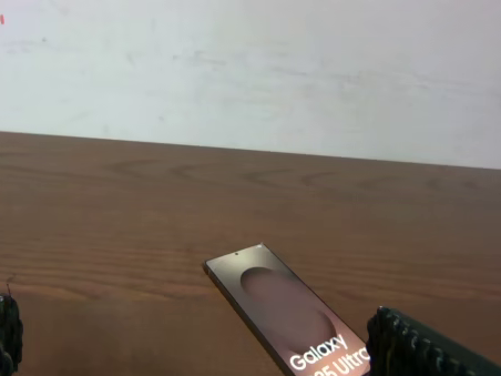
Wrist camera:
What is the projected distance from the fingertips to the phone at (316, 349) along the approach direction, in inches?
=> Something like 5.3 in.
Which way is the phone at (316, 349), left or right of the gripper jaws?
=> I'm going with right.
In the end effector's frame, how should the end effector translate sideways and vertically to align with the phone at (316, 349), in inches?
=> Go 3.6 in to the right and 6.4 in down.
